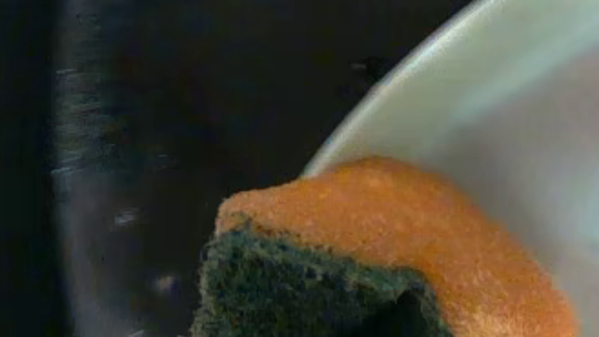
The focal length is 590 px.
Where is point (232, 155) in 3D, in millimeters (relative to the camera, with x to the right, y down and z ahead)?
(-12, -2, 103)

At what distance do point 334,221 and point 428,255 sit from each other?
1.5 centimetres

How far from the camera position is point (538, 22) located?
3.32 inches

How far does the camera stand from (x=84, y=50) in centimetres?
10.6

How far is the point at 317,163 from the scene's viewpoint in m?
0.096

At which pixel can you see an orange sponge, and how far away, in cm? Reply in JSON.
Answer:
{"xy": [476, 292], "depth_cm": 8.8}

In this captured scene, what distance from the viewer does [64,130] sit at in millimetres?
108

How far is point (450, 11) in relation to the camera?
0.093m

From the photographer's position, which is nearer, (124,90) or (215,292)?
(215,292)

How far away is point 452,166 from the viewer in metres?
0.096

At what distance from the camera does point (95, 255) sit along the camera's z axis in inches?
4.31

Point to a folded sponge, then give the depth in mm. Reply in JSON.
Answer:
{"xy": [394, 328], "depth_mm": 87}

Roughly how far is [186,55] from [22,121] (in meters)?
0.035

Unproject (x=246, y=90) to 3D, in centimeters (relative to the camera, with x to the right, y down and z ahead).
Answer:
(-0.9, -1.3, 10.1)

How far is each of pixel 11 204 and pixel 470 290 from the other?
84 mm

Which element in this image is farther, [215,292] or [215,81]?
[215,81]

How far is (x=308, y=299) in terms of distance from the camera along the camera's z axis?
3.18 inches

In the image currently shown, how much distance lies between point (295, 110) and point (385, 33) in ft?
0.061
